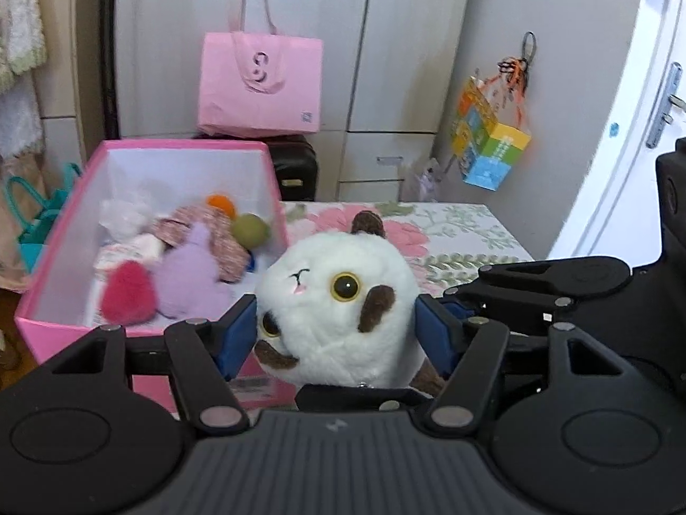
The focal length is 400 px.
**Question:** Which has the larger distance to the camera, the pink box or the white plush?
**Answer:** The pink box

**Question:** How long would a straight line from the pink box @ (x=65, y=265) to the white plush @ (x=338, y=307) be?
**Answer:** 0.281 meters

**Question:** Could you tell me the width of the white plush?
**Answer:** 0.058 meters

